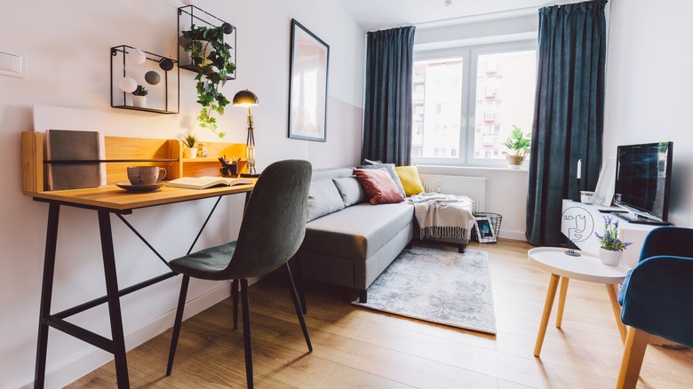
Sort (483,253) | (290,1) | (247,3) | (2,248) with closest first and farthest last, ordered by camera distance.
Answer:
(2,248) → (247,3) → (290,1) → (483,253)

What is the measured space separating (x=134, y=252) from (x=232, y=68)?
1.09 m

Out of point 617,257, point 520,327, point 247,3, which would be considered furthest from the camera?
point 247,3

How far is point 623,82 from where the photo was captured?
2.99 meters

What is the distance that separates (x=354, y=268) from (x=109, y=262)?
132 cm

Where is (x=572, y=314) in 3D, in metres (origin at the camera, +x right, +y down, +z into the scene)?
(1.38, 0.73, 2.08)

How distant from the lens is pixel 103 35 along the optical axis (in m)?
1.46

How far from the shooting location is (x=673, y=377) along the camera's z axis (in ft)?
4.91

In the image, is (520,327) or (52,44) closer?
(52,44)

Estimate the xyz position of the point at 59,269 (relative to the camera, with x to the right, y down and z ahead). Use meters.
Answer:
(-1.15, 0.30, 1.37)

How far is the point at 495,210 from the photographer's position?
13.3 feet

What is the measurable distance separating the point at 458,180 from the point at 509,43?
174 centimetres

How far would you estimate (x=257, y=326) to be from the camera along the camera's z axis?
1886 millimetres

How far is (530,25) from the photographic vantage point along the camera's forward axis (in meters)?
3.78

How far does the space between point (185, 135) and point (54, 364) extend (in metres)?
1.16

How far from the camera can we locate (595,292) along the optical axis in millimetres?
2436

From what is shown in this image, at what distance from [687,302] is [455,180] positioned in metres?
3.12

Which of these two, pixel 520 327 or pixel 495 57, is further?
pixel 495 57

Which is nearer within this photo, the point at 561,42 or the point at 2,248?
the point at 2,248

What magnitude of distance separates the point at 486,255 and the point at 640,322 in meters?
2.18

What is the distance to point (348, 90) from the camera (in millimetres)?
4062

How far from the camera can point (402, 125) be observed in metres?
4.25

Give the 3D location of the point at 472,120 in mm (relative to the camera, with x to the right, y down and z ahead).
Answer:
(1547, -913, 4207)
